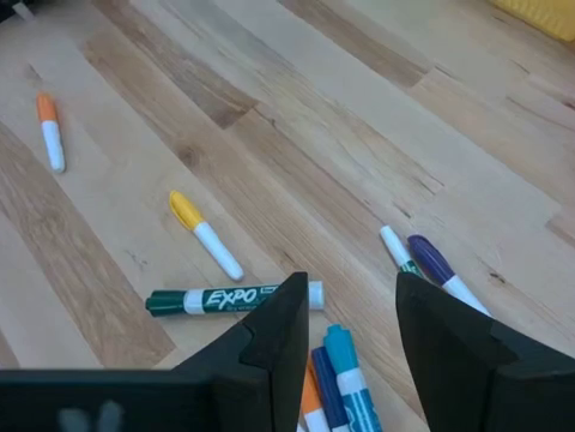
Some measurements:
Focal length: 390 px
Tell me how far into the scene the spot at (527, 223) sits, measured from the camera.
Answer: About 26.3 centimeters.
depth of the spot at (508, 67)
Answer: About 31.5 centimeters.
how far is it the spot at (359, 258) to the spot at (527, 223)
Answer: About 12.2 centimeters.
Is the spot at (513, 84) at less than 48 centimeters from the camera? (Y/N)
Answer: Y.
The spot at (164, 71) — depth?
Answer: About 37.1 centimeters.
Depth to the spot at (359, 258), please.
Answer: About 27.3 centimeters.
